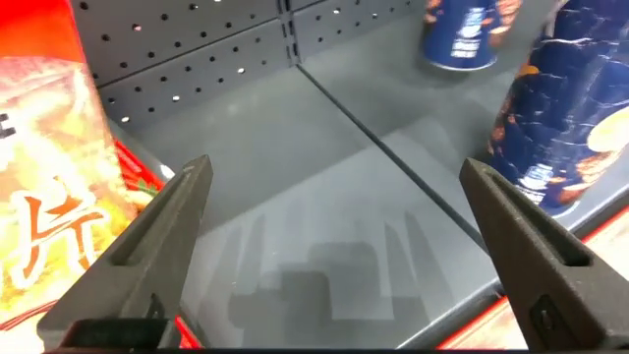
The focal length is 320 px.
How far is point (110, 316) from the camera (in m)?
0.07
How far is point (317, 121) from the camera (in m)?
0.30
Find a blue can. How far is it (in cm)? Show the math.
Location: (462, 21)
Endpoints: (423, 35), (490, 35)
Size in the image = 490 − 423 = 67 px
Physical size ≈ 5.2 cm
Depth = focal length × physical size ÷ size in the image = 320 × 5.2 ÷ 67 = 24.8 cm
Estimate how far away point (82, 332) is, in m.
0.06
